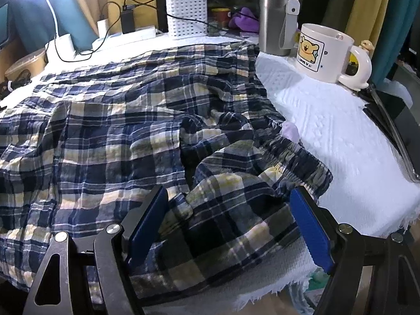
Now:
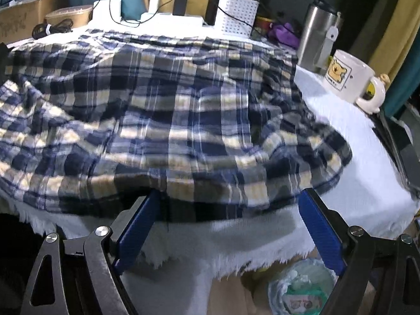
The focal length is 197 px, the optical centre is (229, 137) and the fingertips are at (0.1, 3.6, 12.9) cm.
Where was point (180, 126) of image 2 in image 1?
[114, 185]
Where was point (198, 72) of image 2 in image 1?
[128, 110]
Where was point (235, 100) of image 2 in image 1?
[166, 140]
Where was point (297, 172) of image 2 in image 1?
[240, 234]
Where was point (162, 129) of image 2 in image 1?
[97, 193]
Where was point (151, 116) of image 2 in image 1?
[85, 176]
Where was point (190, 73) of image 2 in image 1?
[120, 114]
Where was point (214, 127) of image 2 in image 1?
[149, 179]
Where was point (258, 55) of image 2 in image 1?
[202, 61]
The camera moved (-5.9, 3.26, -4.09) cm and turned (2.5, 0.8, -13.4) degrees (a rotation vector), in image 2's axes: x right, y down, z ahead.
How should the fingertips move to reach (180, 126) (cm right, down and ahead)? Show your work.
Match in image 1: (114, 185)
Lens distortion: too large to triangulate
Estimated depth ~ 17.5 cm
Right of the camera = (x - centre x) * depth / focal length = (180 - 229) * 17.5 / 197 = -4.4 cm
Down from the camera = (y - centre y) * depth / focal length = (126 - 137) * 17.5 / 197 = -1.0 cm
Offset = (right, down, depth) - fingertips = (-4.4, -1.0, 17.5) - (0.1, 3.6, 12.9) = (-4.5, -4.6, 4.6) cm
If I closed now, would that point be between the fingertips? no
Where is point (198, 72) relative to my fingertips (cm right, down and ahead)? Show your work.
Match in image 1: (128, 110)
Lens distortion: too large to triangulate
Estimated depth ~ 21.1 cm
Right of the camera ~ -3.5 cm
Down from the camera ~ -7.3 cm
Offset = (right, down, depth) - fingertips = (-3.5, -7.3, 21.1) - (0.1, 3.6, 12.9) = (-3.6, -10.9, 8.2) cm
If I closed now, would that point be between the fingertips? no
